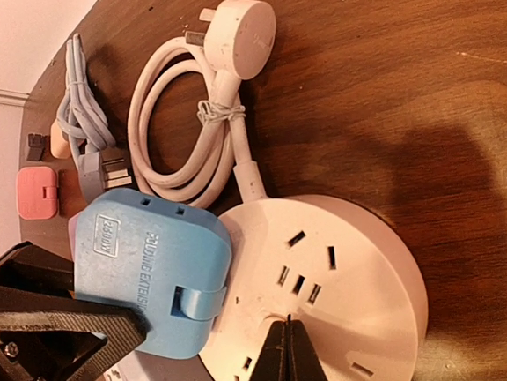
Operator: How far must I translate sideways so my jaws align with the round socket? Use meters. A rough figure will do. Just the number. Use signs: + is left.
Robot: -0.02
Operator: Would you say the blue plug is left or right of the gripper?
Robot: left
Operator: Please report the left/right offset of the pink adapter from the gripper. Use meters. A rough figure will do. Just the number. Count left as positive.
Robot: 0.30
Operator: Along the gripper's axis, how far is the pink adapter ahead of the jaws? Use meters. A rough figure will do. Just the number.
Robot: 0.19
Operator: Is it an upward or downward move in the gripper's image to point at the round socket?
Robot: up
